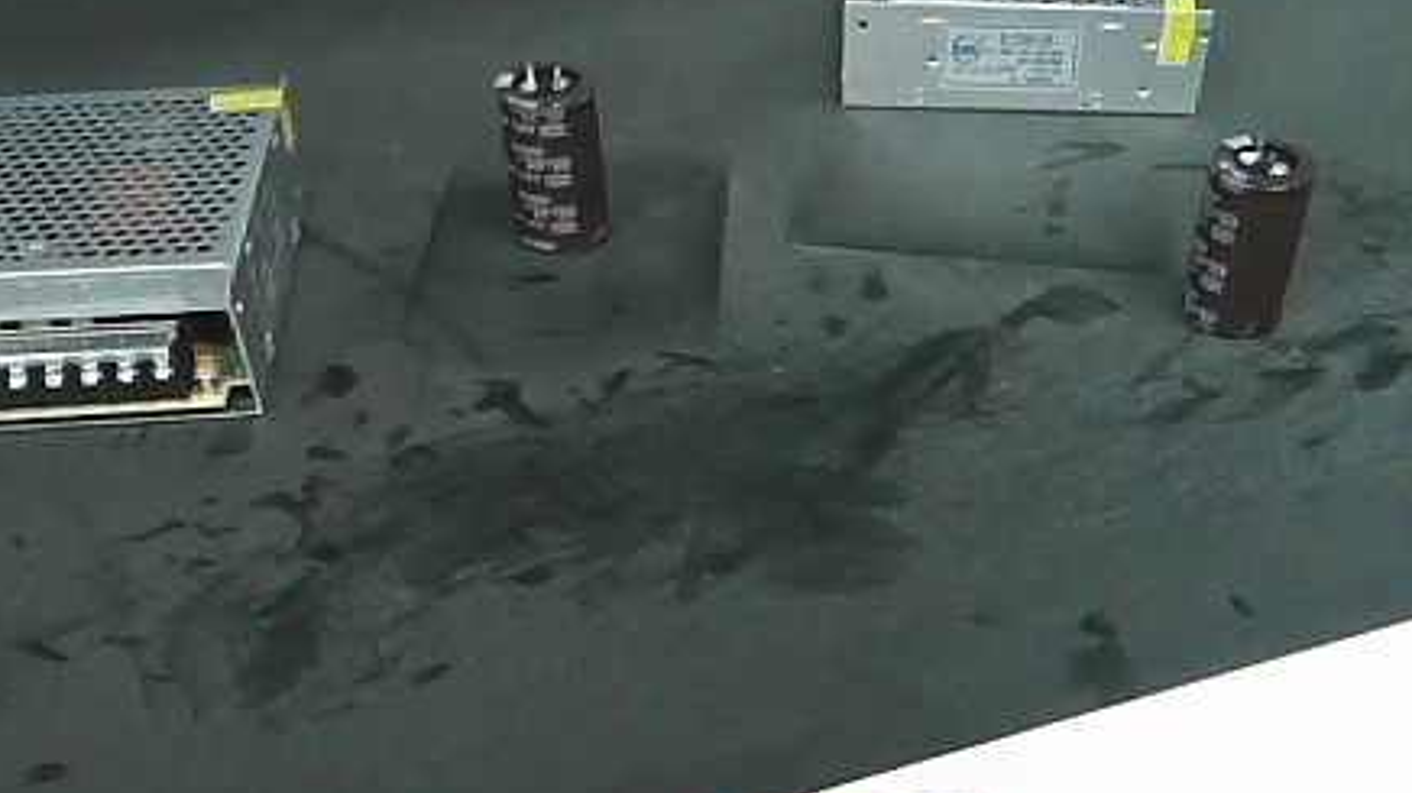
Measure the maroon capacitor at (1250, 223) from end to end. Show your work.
Physical size ≈ 5.5 cm
Edges: (1225, 333), (1269, 141)
Apparent size = √((1269 − 1225)² + (333 − 141)²) = 197 px
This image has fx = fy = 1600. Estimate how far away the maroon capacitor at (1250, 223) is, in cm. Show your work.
Depth = focal length × physical size ÷ apparent size = 1600 × 5.5 ÷ 197 = 44.7 cm
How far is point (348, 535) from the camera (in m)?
0.41
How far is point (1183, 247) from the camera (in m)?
0.52
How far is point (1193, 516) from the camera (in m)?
0.42
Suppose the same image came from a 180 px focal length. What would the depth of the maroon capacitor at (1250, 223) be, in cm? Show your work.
Depth = focal length × physical size ÷ apparent size = 180 × 5.5 ÷ 197 = 5.0 cm
